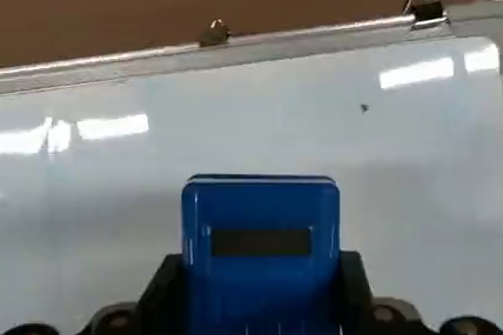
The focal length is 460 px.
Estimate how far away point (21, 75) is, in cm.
26.5
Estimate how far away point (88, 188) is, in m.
0.262
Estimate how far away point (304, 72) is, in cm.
25.6
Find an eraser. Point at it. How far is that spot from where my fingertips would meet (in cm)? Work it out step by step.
Where the fingertips would meet: at (265, 268), depth ≈ 15.6 cm
Eraser: at (260, 248), depth ≈ 13.9 cm
Forward = object depth - fingertip depth = 13.9 - 15.6 = -1.7 cm
Right of the fingertips ≈ -0.1 cm
Down from the fingertips ≈ -1.2 cm
Total distance = √(forward² + right² + down²) = √((-1.7)² + (-0.1)² + (-1.2)²) = 2.1 cm
